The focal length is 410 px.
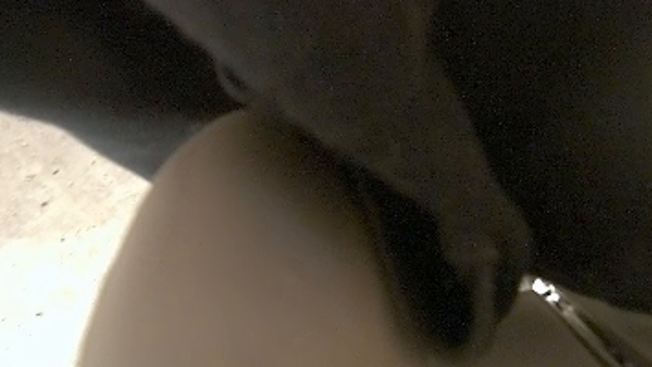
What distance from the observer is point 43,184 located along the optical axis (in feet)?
2.545

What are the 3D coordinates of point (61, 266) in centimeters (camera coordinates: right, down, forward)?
(-49.3, 14.8, 81.5)

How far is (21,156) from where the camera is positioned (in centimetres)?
74.6

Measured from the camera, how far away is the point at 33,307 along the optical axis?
0.788 metres

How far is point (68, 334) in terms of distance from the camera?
0.839 m

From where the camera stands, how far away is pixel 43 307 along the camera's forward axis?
79.8cm

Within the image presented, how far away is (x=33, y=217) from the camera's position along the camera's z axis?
77.1 cm

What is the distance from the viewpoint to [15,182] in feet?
2.443

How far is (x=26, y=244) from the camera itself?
76.6 centimetres

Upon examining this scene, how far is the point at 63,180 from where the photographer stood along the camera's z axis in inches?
31.50
